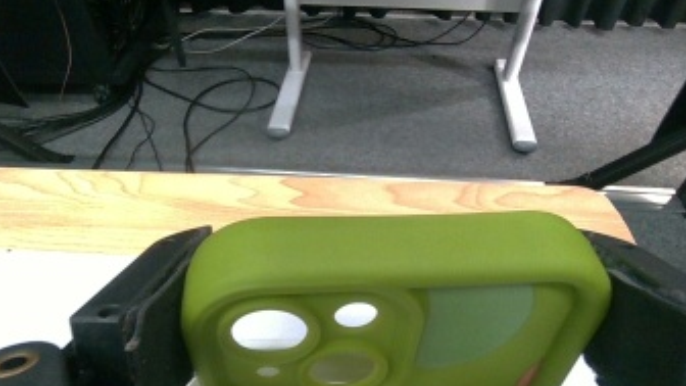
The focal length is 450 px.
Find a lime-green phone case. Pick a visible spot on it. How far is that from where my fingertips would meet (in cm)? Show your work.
Where the fingertips would meet: pixel (377, 255), depth: about 11.2 cm
Lime-green phone case: pixel (388, 331), depth: about 7.7 cm
Forward = object depth - fingertip depth = 7.7 - 11.2 = -3.5 cm
Right of the fingertips: about -0.1 cm
Down from the fingertips: about 1.1 cm
Straight-line distance = sqrt(forward^2 + right^2 + down^2) = sqrt((-3.5)^2 + (-0.1)^2 + 1.1^2) = 3.7 cm
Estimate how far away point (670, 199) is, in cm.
119.5
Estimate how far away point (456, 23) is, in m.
1.85
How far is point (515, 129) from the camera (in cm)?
134.2
